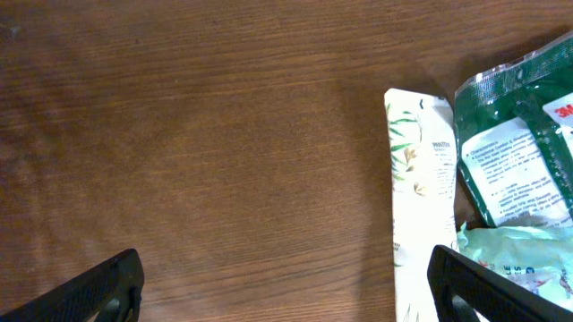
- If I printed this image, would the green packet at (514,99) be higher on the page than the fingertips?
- Yes
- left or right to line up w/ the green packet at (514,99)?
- Right
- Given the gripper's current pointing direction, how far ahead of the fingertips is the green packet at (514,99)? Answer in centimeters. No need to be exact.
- 15 cm
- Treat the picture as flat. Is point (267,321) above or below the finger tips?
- Below
